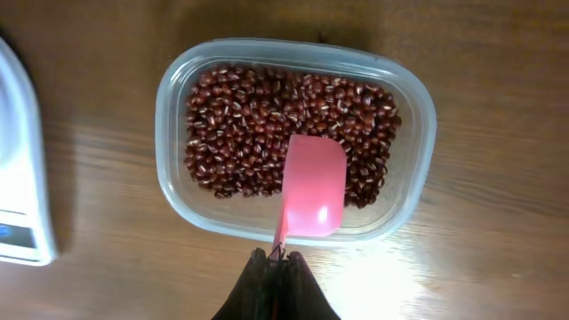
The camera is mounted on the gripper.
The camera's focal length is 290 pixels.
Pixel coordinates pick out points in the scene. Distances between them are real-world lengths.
Tell me how far it is between the spot at x=140, y=172 and the spot at x=118, y=51. Use a full sentence.
The distance from the spot at x=140, y=172 to the spot at x=118, y=51 is 101 millimetres.
Tell me how far it is between the spot at x=494, y=127 and the spot at x=291, y=78. Use a full sentence.
The distance from the spot at x=494, y=127 to the spot at x=291, y=78 is 179 millimetres.
Tell me how far it is between the spot at x=178, y=297 and the spot at x=446, y=212. Use a full sentence.
The distance from the spot at x=178, y=297 to the spot at x=446, y=212 is 272 millimetres.
Depth estimate for the spot at x=140, y=172, please. Use a full sentence.
Looking through the camera, the spot at x=140, y=172 is about 256 millimetres away.
Does the gap between the lens and the spot at x=291, y=78 exceed 100 millimetres?
yep
